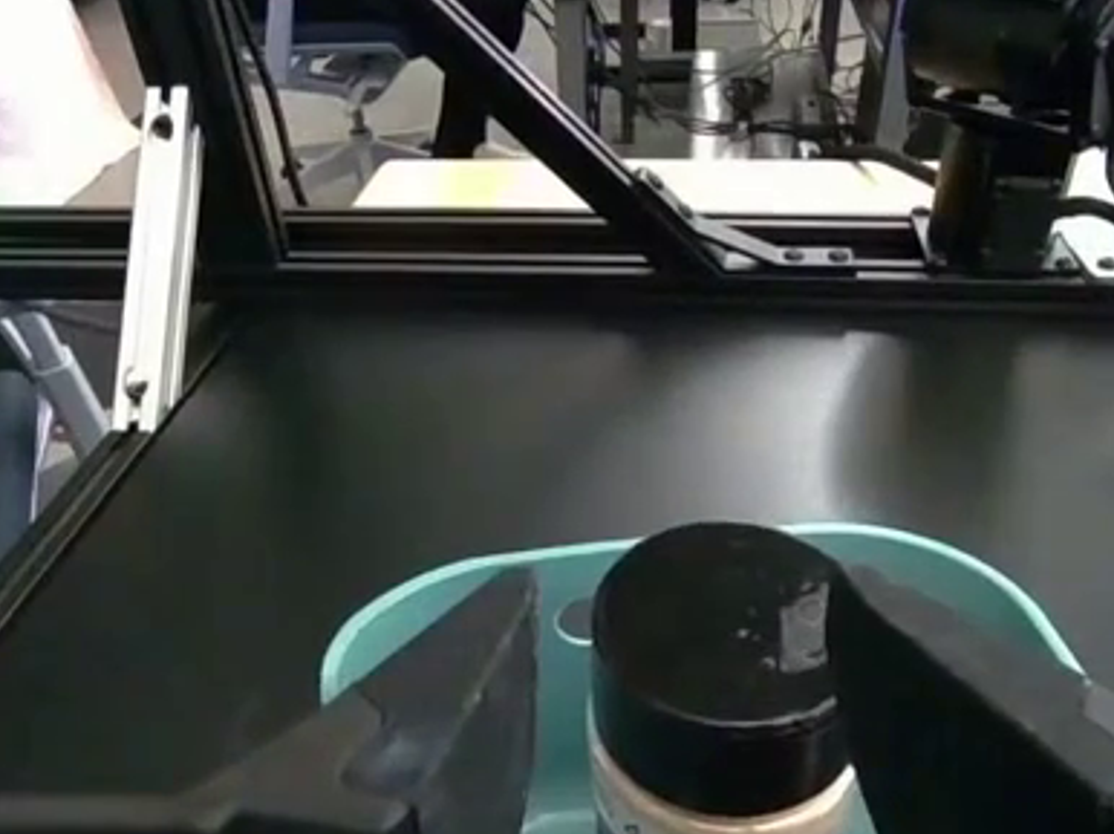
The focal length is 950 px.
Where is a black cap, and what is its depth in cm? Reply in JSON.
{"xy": [720, 731], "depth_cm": 12.7}
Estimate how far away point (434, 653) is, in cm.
8.2
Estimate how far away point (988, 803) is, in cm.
7.2
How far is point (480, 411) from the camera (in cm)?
38.5
